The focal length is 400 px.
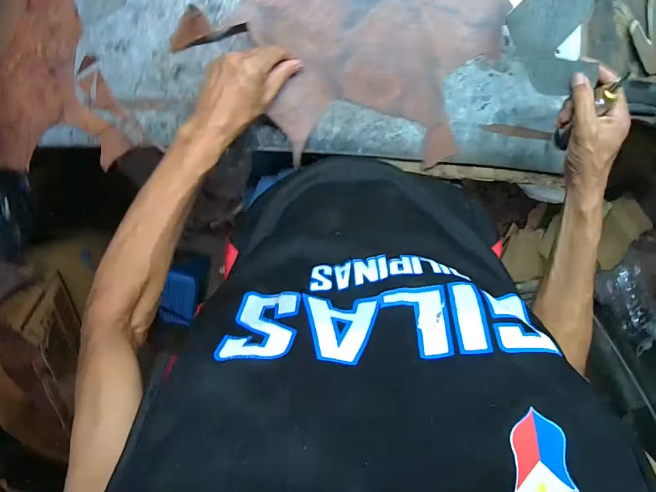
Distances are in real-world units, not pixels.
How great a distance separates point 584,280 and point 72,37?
0.676m

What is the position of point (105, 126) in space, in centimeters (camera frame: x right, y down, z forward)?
(-28.1, -14.4, 43.4)

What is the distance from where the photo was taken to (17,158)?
43.4 centimetres

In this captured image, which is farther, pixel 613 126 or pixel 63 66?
pixel 63 66

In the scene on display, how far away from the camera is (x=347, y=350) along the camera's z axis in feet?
0.811

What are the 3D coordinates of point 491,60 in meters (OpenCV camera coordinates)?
(0.203, -0.222, 0.423)

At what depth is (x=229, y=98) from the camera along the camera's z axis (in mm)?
359

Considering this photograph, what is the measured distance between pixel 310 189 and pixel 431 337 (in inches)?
9.06

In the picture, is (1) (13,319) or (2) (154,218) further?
(1) (13,319)

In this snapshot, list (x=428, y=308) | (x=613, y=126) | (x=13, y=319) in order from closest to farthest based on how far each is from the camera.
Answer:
1. (x=428, y=308)
2. (x=613, y=126)
3. (x=13, y=319)

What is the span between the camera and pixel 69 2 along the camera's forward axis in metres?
0.362

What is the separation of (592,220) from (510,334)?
0.208m

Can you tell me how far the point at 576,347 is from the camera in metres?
0.378

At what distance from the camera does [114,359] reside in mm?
289

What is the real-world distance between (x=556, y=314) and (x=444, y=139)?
0.807ft

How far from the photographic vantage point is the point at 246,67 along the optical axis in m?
0.352

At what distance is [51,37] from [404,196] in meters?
0.490

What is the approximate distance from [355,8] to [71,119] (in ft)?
1.264

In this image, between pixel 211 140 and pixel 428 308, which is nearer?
pixel 428 308

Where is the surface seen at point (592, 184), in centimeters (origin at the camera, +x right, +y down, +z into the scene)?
(26.7, -5.5, 33.7)

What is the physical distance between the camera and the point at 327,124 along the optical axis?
45.1 cm

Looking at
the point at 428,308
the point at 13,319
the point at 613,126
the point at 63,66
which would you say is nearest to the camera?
the point at 428,308

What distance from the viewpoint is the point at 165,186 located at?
1.169ft
